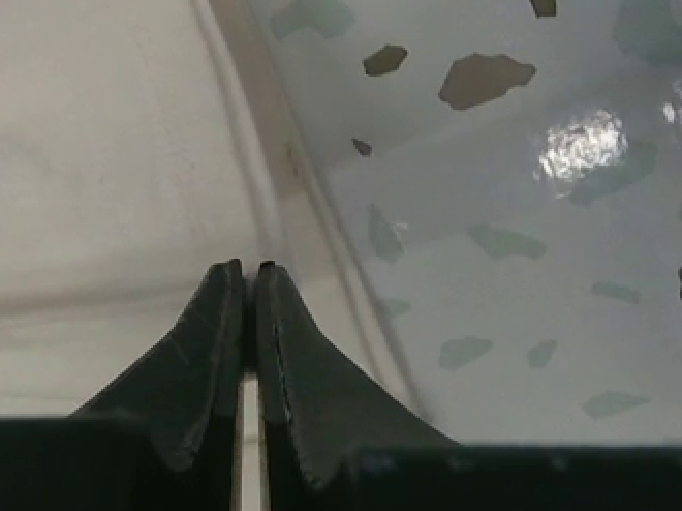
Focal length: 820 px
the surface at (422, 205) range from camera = 19.9 centimeters
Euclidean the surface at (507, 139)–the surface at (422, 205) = 2.5 centimeters
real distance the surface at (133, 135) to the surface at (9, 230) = 4.4 centimeters
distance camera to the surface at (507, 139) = 19.0 centimeters
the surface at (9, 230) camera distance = 20.5 centimeters
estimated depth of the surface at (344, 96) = 19.1 centimeters
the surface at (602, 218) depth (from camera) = 19.5 centimeters
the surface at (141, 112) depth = 19.1 centimeters
